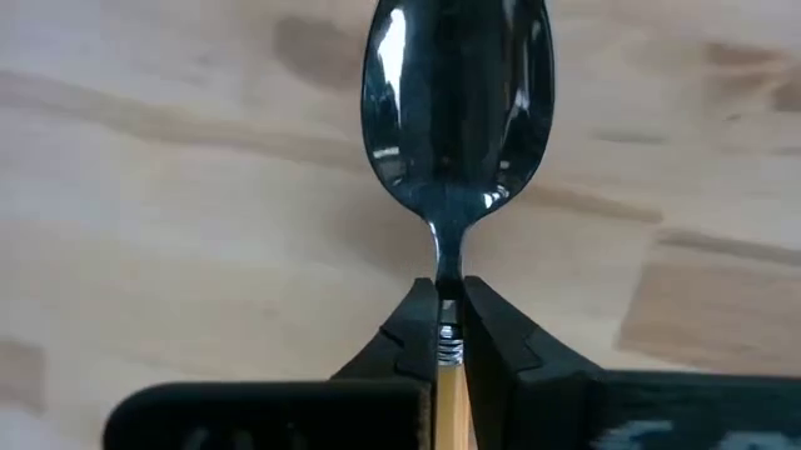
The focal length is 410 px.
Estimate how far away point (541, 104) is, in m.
0.100
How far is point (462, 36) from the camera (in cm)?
9.2
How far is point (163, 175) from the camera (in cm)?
13.0
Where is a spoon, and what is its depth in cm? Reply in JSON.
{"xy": [457, 81], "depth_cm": 9.5}
